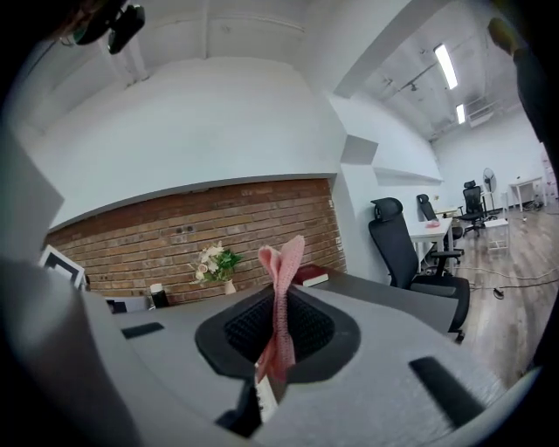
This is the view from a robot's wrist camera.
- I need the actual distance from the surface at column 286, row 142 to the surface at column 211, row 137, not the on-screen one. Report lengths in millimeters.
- It comes to 495 millimeters.
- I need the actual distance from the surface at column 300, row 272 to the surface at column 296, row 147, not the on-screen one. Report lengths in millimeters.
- It comes to 845 millimeters.
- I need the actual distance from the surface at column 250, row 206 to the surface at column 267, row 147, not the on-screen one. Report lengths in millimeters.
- It comes to 410 millimeters.
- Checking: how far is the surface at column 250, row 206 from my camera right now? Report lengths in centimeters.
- 85.1 centimeters.
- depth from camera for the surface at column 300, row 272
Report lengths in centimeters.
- Approximately 78.0 centimeters.
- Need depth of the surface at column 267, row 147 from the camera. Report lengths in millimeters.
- Around 796 millimeters.
